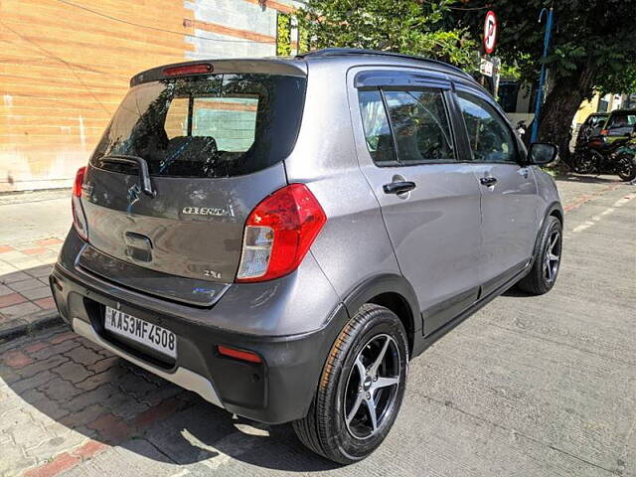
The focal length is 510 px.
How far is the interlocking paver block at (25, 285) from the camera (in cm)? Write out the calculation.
Edge pixels: (5, 286), (45, 285)
Real span ≈ 33.0 cm
Span in pixels = √((45 - 5)² + (286 - 285)²) = 40 px
Depth = focal length · real span / span in pixels = 510 · 33.0 / 40 = 420.8 cm
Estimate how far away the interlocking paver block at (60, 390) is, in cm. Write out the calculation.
Edge pixels: (38, 388), (82, 390)
Real span ≈ 25.2 cm
Span in pixels = √((82 - 38)² + (390 - 388)²) = 44 px
Depth = focal length · real span / span in pixels = 510 · 25.2 / 44 = 292.1 cm
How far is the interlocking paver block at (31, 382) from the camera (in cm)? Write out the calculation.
Edge pixels: (10, 386), (54, 376)
Real span ≈ 26.7 cm
Span in pixels = √((54 - 10)² + (386 - 376)²) = 45 px
Depth = focal length · real span / span in pixels = 510 · 26.7 / 45 = 302.6 cm
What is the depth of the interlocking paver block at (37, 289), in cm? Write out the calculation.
Edge pixels: (19, 292), (50, 287)
Real span ≈ 24.3 cm
Span in pixels = √((50 - 19)² + (292 - 287)²) = 31 px
Depth = focal length · real span / span in pixels = 510 · 24.3 / 31 = 399.8 cm
